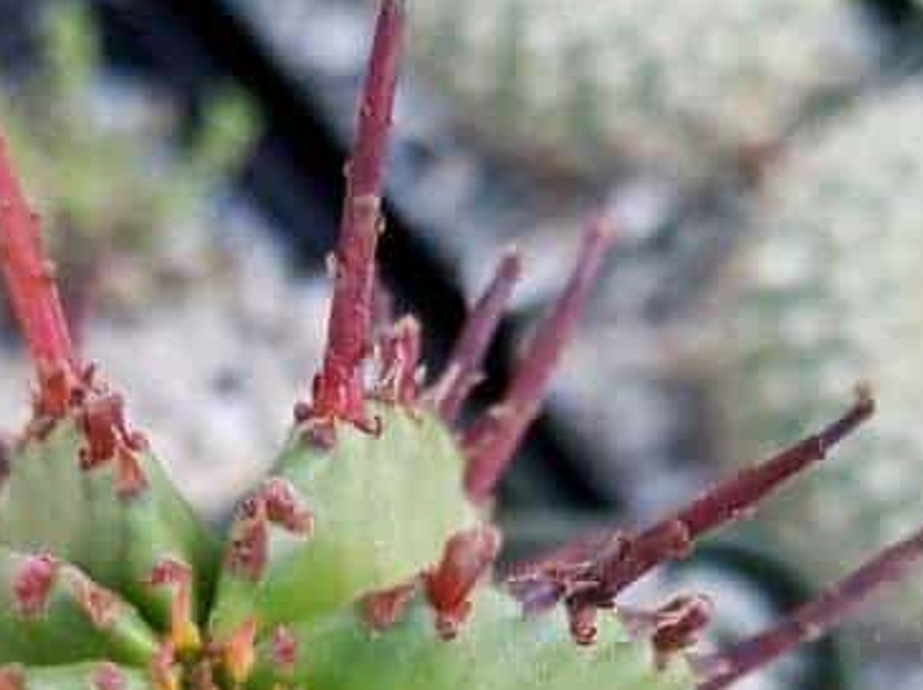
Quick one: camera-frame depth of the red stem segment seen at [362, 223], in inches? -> Approx. 5.0in.
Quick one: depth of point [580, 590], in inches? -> Approx. 5.1in.
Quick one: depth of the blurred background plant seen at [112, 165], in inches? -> Approx. 9.1in.
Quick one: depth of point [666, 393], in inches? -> Approx. 9.4in.
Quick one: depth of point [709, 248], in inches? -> Approx. 9.6in.
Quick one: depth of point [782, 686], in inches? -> Approx. 7.9in.
